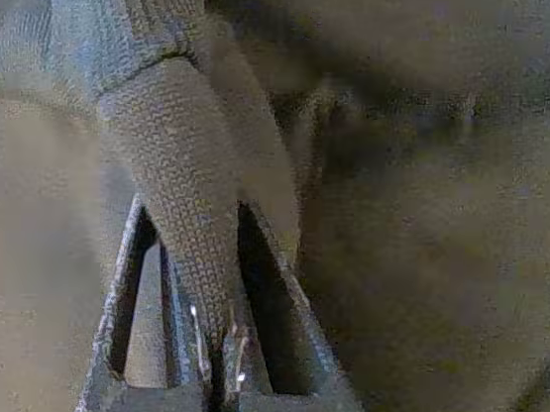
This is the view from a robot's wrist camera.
- Say whether point (359, 218) is located less than 40cm from the camera that shot this.
A) Yes
B) No
- A)
- Work out how far point (326, 124) is from the camera's viewpoint.
A) 20.1cm
B) 10.2cm
- A)
- Judging from the image, how far is point (326, 124) from point (483, 94)?
A) 38.3cm
B) 8.9cm
C) 18.4cm
D) 4.3cm
- D)
- Estimate the distance between the camera and point (427, 1).
A) 19.5cm
B) 33.7cm
- A)
- Estimate the camera's range to point (483, 94).
A) 19.2cm
B) 73.9cm
C) 37.7cm
- A)
- Estimate depth: point (71, 176).
A) 84.5cm
B) 165.9cm
C) 21.9cm
D) 43.1cm
- C)
